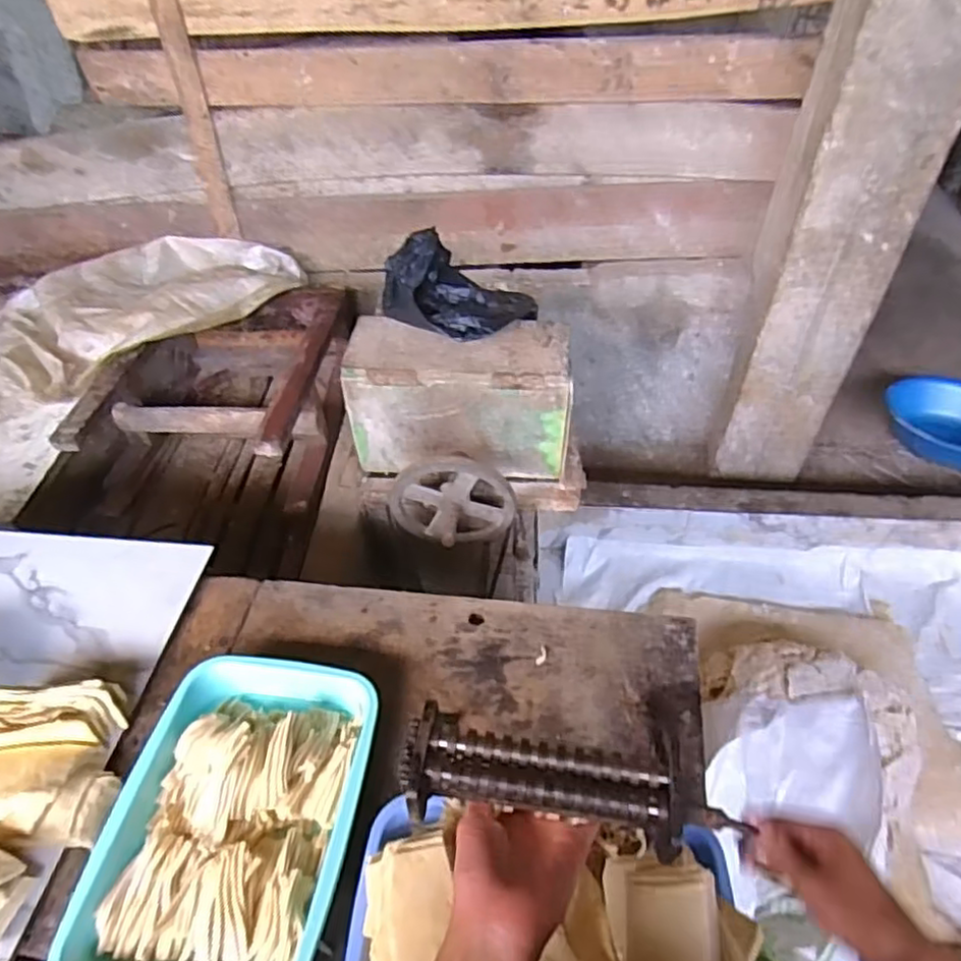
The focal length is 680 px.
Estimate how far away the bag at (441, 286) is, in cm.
106.9
